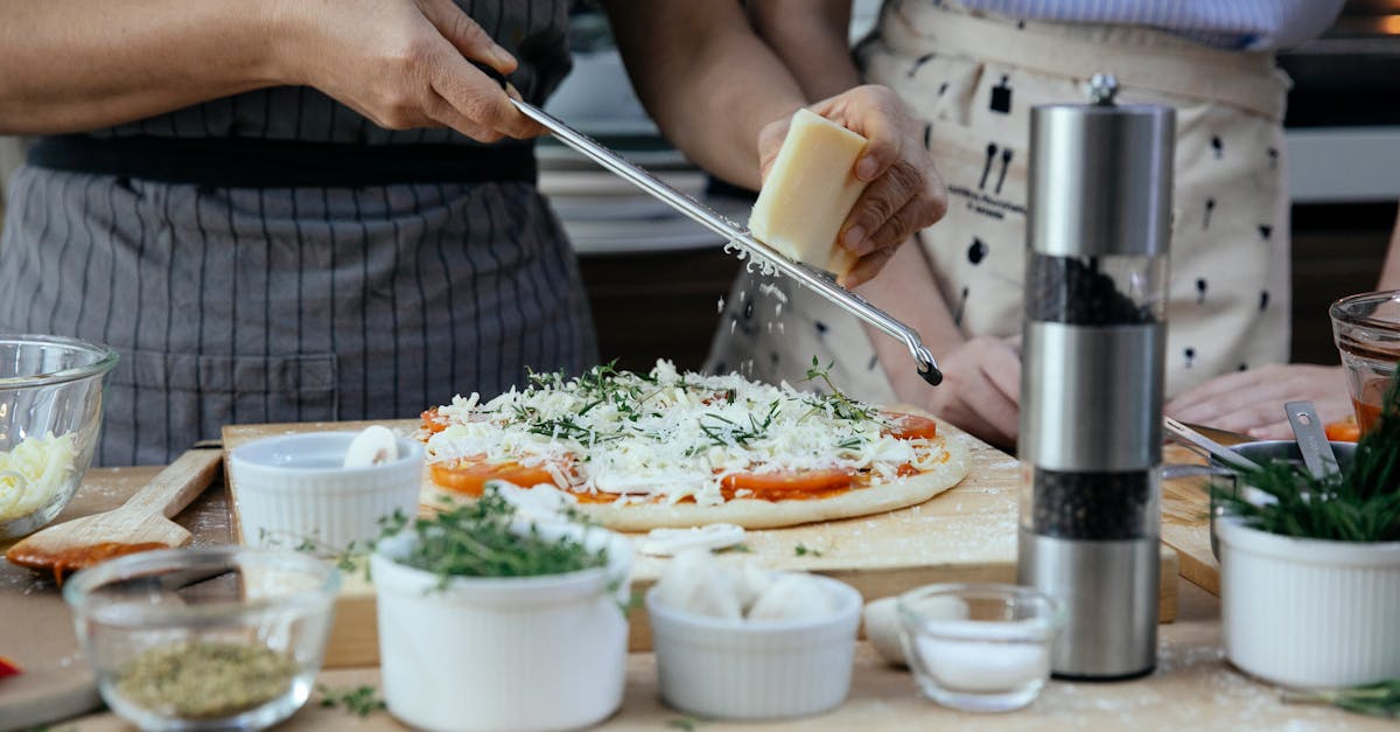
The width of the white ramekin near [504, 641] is 8.5 cm.
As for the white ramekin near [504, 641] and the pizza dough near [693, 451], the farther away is the pizza dough.
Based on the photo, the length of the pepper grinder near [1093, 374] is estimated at 21.8 cm.
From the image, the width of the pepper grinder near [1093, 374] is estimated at 5.0 cm.
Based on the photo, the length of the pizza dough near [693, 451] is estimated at 25.2 cm.
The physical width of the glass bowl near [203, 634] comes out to 8.5 cm.
